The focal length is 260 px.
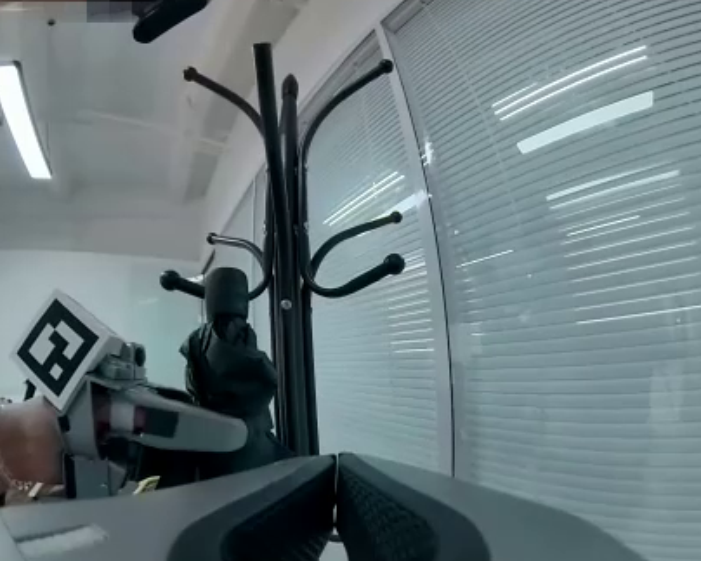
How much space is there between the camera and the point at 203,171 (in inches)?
117.25

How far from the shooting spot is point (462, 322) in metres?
0.529

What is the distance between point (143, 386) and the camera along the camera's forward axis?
172 mm

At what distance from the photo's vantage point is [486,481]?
408 millimetres

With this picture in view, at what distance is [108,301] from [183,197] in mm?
1697

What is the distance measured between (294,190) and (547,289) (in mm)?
447

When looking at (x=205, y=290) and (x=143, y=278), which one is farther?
(x=143, y=278)

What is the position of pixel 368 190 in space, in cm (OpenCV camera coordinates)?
(5.6, -27.7, 80.2)

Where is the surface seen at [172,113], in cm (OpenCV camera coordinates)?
(-170.6, -172.3, 215.2)

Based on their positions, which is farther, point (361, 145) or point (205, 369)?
point (361, 145)

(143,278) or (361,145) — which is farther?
(143,278)

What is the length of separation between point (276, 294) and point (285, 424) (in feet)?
0.500

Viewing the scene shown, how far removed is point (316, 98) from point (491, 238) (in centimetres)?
115.4

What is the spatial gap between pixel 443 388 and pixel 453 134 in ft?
1.959

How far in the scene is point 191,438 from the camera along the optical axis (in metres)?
0.140

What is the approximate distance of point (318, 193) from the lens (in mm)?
1019

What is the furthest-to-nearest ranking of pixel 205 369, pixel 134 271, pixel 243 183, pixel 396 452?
pixel 134 271
pixel 243 183
pixel 396 452
pixel 205 369

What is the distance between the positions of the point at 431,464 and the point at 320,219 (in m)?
0.870

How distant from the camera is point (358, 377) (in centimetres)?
73.9

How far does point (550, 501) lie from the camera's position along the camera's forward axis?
308 mm

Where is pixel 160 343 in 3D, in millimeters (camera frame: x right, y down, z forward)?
(-2259, 664, 2626)

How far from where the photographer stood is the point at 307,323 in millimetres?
314

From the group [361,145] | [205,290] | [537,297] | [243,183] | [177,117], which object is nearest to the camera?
[205,290]
